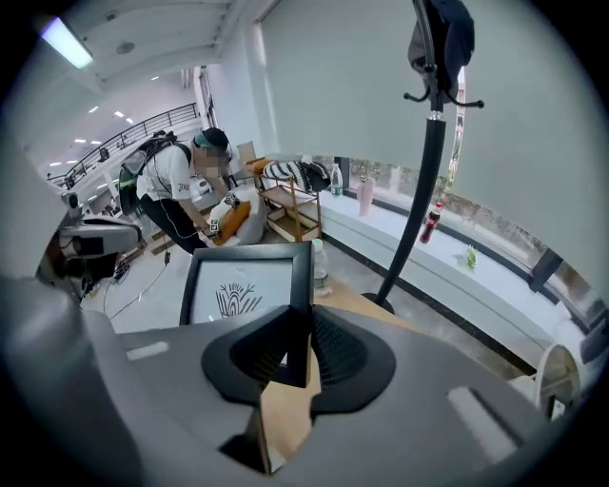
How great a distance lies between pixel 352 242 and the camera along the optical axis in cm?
114.6

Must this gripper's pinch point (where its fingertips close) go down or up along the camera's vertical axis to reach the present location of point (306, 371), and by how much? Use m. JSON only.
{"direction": "down", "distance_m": 0.058}

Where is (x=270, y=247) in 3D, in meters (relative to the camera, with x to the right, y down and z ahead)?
(-0.030, 0.008, 0.128)

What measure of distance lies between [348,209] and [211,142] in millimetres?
1133

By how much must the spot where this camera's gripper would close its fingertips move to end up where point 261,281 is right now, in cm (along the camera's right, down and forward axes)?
(-3.1, -1.5, 1.6)

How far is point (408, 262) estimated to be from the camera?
2.591ft

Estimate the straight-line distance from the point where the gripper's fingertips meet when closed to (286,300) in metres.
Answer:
0.010

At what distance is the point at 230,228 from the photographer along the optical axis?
129.9 cm

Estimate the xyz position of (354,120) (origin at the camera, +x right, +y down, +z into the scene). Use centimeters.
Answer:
(34.8, -81.7, 79.6)

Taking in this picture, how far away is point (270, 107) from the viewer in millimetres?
1344

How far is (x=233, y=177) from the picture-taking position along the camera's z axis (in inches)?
75.61

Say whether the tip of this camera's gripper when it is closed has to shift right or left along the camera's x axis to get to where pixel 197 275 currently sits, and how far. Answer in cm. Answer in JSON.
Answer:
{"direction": "left", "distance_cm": 11.2}

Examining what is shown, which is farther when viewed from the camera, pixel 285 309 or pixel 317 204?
pixel 317 204

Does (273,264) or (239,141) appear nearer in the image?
(273,264)

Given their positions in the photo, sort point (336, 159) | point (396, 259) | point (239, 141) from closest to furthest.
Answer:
point (396, 259)
point (336, 159)
point (239, 141)

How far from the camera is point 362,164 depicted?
1.161 metres

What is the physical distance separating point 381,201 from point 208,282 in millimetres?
1218

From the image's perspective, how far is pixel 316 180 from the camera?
39.32 inches

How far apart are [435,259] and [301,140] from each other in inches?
58.87

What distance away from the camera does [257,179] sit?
172.4 centimetres

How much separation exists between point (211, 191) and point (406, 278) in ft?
11.506

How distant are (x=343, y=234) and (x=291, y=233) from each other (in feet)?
1.546

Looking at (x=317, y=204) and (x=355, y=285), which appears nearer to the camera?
(x=355, y=285)

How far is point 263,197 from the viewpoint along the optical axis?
1.466 metres

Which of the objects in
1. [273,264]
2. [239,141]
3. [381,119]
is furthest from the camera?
[239,141]

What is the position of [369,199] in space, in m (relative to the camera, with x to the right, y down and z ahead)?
(0.451, -0.273, 0.920)

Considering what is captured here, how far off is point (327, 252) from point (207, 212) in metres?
2.149
